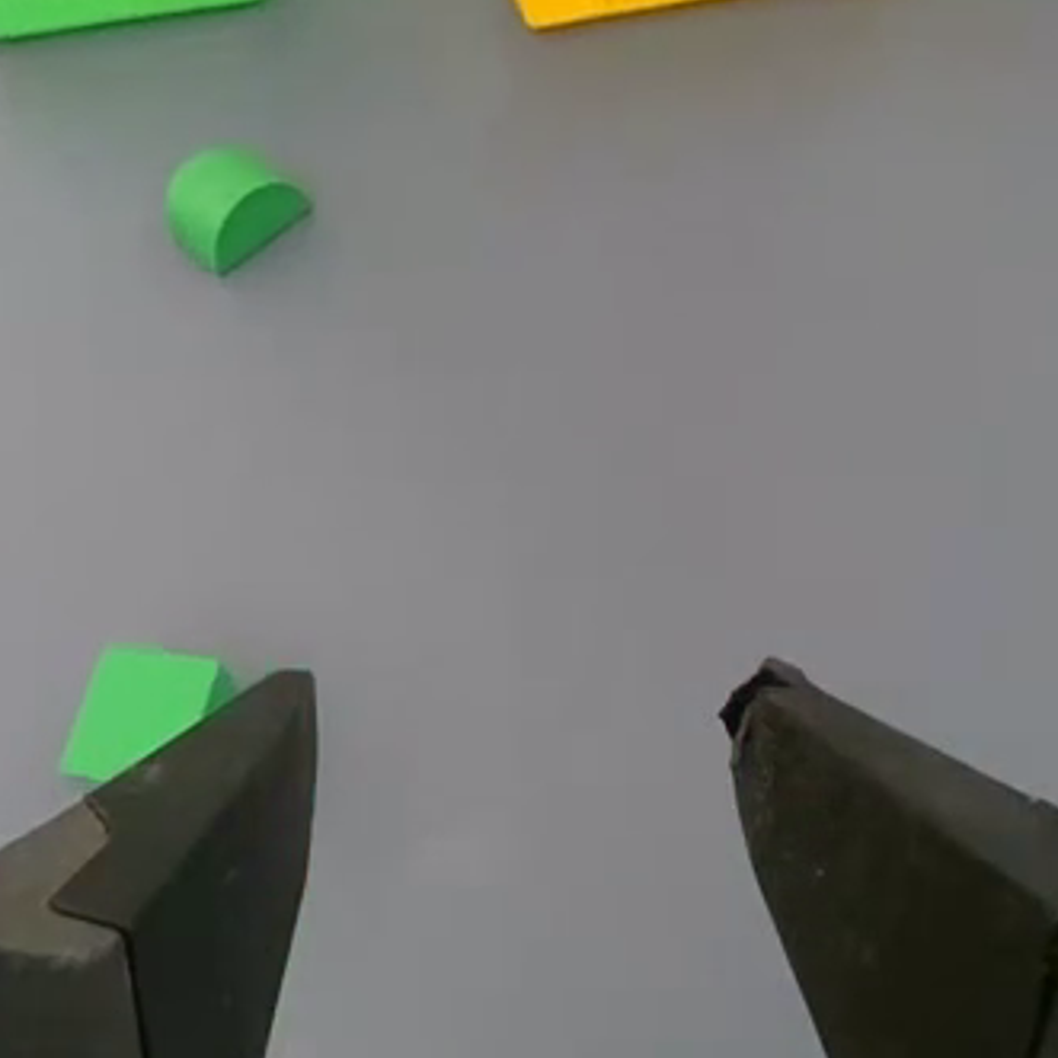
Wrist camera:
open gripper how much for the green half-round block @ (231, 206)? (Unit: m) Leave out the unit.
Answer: 0.04
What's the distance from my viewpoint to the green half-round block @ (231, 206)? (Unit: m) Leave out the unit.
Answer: 0.31
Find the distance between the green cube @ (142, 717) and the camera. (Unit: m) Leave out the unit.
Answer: 0.22
